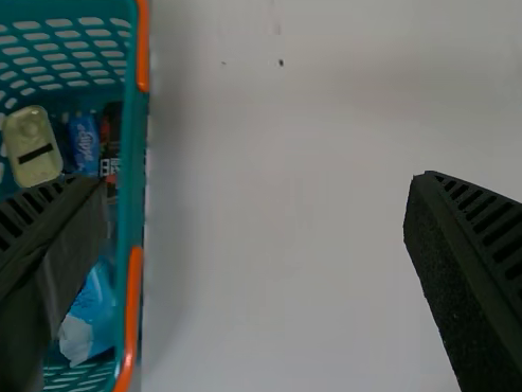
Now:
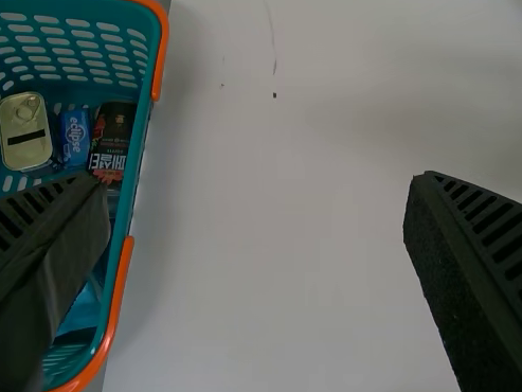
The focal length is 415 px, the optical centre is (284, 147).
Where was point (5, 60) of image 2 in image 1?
[0, 78]
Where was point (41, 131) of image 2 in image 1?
[49, 145]
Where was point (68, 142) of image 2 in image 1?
[79, 152]
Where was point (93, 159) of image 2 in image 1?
[103, 165]
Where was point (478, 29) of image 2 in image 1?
out of view
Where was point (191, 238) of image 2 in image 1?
[211, 237]
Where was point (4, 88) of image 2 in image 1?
[7, 106]
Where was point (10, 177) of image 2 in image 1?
hidden
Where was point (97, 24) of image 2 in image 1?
[79, 20]
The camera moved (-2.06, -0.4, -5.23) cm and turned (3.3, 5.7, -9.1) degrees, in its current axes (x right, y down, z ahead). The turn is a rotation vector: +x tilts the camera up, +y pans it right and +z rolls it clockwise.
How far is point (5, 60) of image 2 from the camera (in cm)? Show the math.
Same point in image 1: (0, 78)
Lens distortion: small
With the camera's turn undone = (0, 78) rotated by (-3.3, -5.7, 9.1) degrees = (-47, 48)
Shift in x = -47 − 5 = -52 px
Pixels from centre = -47 − 284 = -331 px
Depth = (focal length × move right − pixels from centre × move ahead) ÷ shift = (415 × (-2.06) − (-331) × (-5.23)) ÷ (-52) = (-854.9 − 1731.13) ÷ (-52) = -2586.03 ÷ (-52) = 49.7 cm
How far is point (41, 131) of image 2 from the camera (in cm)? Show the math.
Same point in image 1: (49, 145)
Lens distortion: small
With the camera's turn undone = (49, 145) rotated by (-3.3, -5.7, 9.1) degrees = (-7, 127)
Shift in x = -7 − 41 = -48 px
Pixels from centre = -7 − 284 = -291 px
Depth = (focal length × move right − pixels from centre × move ahead) ÷ shift = (415 × (-2.06) − (-291) × (-5.23)) ÷ (-48) = (-854.9 − 1521.93) ÷ (-48) = -2376.83 ÷ (-48) = 49.5 cm
